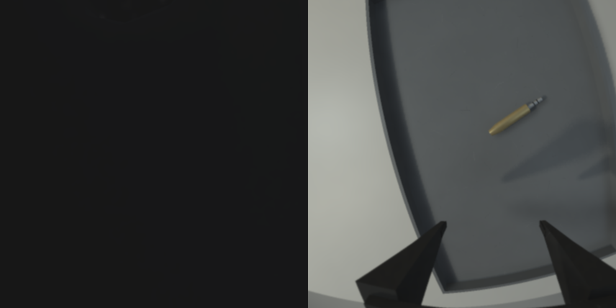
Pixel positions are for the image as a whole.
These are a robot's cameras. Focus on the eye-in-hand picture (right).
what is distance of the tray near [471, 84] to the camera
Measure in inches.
6.5 in.
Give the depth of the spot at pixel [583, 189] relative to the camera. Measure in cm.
Close to 16.5 cm.
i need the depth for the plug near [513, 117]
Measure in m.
That's 0.157 m.
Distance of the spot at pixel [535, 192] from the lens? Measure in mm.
It's about 171 mm away.
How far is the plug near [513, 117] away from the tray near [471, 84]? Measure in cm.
4.3 cm
